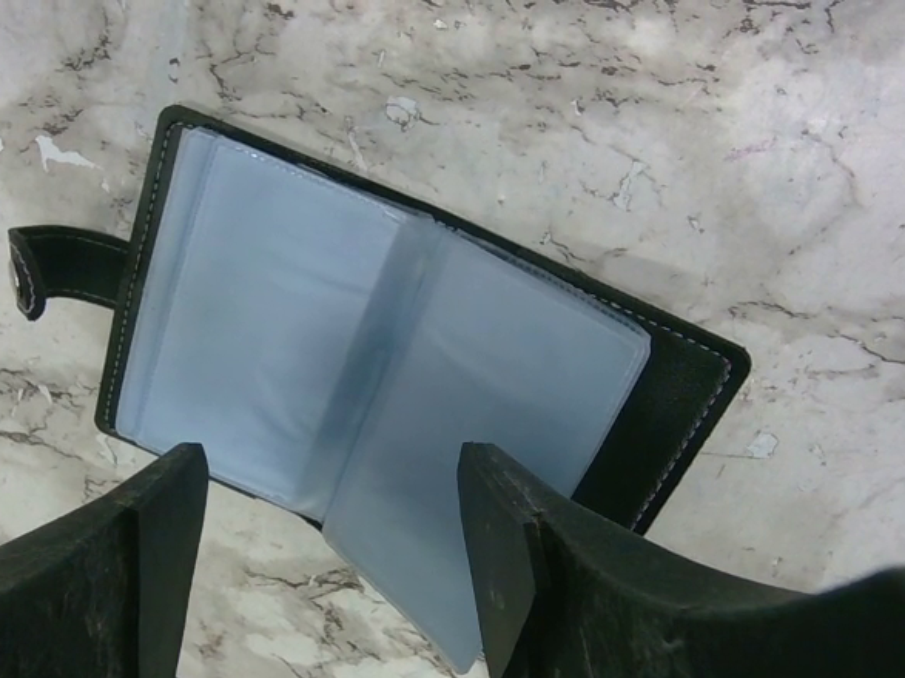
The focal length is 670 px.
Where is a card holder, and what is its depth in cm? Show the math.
Location: (347, 338)
Edge pixels: (251, 494), (442, 212)
Size in the image = √((442 − 251)² + (494 − 212)²) = 341 px
True size ≈ 9.9 cm
Distance from the camera = focal length × true size / size in the image = 670 × 9.9 / 341 = 19.5 cm
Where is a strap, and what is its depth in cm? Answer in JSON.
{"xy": [67, 261], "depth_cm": 18.9}
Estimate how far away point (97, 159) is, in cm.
18.6
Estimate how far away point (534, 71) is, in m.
0.16
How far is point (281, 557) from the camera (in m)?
0.22
